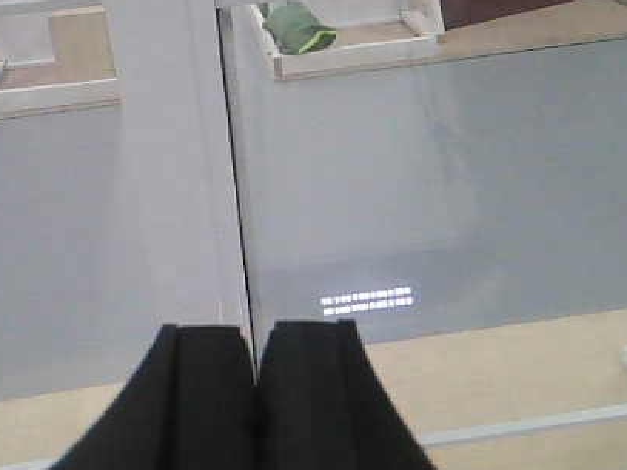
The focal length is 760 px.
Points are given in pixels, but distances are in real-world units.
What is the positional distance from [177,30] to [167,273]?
19.4 centimetres

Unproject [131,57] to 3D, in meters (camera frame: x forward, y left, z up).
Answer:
(0.490, 0.119, 0.117)

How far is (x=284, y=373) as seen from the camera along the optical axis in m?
0.098

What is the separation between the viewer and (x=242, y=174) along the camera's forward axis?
1.884ft

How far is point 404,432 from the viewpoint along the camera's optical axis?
0.096 meters

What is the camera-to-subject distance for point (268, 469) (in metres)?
0.085

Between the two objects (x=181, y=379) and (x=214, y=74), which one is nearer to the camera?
(x=181, y=379)

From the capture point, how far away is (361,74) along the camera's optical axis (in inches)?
21.81

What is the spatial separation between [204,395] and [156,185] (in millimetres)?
461

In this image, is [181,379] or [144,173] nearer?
[181,379]

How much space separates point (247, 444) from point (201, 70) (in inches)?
17.35

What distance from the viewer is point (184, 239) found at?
572 mm

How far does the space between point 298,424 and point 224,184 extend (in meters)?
0.469

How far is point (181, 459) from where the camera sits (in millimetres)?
87

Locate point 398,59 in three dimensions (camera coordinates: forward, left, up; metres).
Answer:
(0.555, -0.062, 0.128)

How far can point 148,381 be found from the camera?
0.327ft

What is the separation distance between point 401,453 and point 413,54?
0.497 meters

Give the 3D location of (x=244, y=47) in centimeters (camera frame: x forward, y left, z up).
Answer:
(51.5, 4.7, 12.9)

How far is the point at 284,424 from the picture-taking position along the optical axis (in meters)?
0.091
